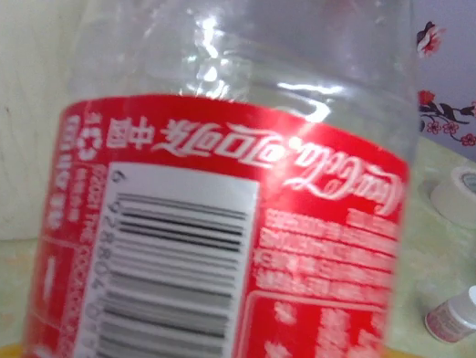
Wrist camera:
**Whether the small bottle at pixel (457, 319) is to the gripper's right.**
yep

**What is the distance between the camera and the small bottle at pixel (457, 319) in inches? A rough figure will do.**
I'd estimate 11 inches.

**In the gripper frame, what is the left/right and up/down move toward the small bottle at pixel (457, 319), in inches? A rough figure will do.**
It's 8 inches to the right and 5 inches down.

